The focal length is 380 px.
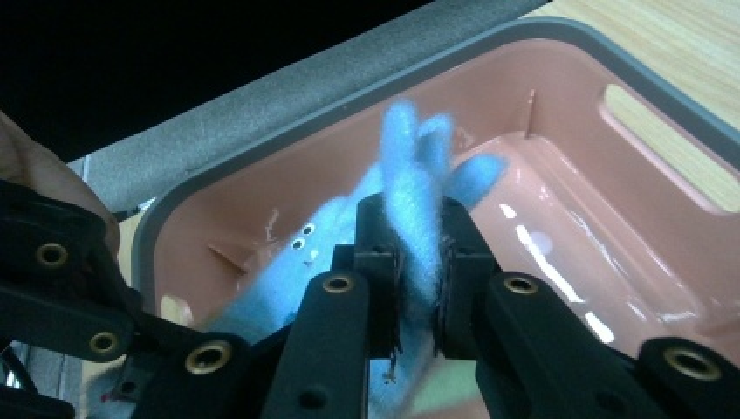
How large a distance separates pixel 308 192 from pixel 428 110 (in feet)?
0.309

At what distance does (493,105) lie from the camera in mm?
249

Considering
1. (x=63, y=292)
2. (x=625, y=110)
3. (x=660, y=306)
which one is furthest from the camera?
(x=625, y=110)

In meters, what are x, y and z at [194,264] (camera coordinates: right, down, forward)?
(-0.108, 0.034, 0.235)

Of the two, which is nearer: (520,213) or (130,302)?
(130,302)

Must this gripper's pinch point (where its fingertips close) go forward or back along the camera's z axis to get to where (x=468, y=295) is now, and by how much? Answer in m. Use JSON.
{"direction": "back", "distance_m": 0.038}

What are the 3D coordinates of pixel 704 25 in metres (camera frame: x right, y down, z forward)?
(0.252, -0.138, 0.284)

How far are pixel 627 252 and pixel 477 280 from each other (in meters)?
0.193

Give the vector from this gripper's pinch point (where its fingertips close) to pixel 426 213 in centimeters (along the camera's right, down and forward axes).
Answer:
(0.5, -0.5, -2.3)

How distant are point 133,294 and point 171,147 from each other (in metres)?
1.335

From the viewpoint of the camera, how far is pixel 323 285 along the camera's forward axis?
0.070m

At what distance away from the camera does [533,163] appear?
261mm

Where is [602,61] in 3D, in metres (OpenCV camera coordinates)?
(0.118, -0.074, 0.190)

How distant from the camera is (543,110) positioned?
9.73 inches

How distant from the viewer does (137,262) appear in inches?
7.85

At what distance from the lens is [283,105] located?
119.5 cm

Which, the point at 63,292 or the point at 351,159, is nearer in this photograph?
the point at 63,292

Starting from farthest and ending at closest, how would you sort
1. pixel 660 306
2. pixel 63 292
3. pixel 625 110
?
pixel 625 110, pixel 660 306, pixel 63 292

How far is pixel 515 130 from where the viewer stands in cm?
27.1

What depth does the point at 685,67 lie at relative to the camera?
0.272 m

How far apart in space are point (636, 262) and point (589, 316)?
43 millimetres

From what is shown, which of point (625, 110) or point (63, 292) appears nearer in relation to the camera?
point (63, 292)

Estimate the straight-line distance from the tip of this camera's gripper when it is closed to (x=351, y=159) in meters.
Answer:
0.139

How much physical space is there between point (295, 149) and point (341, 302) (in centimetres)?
17.3

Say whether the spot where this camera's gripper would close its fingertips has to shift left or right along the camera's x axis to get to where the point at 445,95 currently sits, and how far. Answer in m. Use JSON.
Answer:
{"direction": "right", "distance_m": 0.038}

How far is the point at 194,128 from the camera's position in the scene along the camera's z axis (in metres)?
1.277

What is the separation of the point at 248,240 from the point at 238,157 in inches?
2.91
